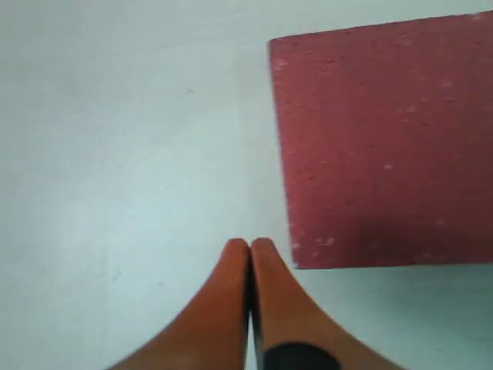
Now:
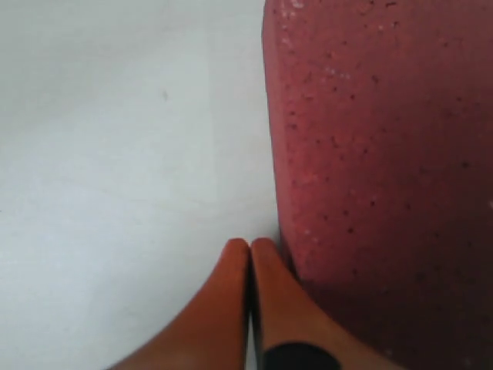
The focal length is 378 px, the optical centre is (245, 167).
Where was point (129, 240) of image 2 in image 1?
[269, 180]
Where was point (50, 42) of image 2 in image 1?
[221, 64]
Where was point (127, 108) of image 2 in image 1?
[267, 102]
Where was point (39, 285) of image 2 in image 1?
[218, 205]
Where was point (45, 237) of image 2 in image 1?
[220, 177]
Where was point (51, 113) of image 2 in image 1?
[222, 106]
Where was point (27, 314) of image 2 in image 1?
[211, 221]
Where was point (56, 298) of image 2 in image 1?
[227, 212]
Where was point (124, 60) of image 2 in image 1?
[264, 73]
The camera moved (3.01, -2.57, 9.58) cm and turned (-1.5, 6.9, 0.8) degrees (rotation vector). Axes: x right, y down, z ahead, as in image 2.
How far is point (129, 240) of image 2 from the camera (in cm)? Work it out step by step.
Match in image 1: (269, 180)
Lens distortion: small
Without the rotation = (269, 180) rotated by (1.5, -6.9, -0.8) degrees = (224, 170)
Parallax in x = 224 - 129 = 95 px
Pixels from centre = 224 - 245 = -21 px
Depth = (focal length * move right - pixels from centre * move ahead) / parallax = (378 * 3.01 - (-21) * 9.58) / 95 = (1137.78 - (-201.18)) / 95 = 1338.96 / 95 = 14.1 cm
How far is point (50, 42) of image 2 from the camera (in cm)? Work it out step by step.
Match in image 1: (221, 64)
Lens distortion: small
Without the rotation = (221, 64) rotated by (1.5, -6.9, -0.8) degrees = (173, 52)
Parallax in x = 173 - 50 = 123 px
Pixels from centre = 173 - 245 = -72 px
Depth = (focal length * move right - pixels from centre * move ahead) / parallax = (378 * 3.01 - (-72) * 9.58) / 123 = (1137.78 - (-689.76)) / 123 = 1827.54 / 123 = 14.9 cm
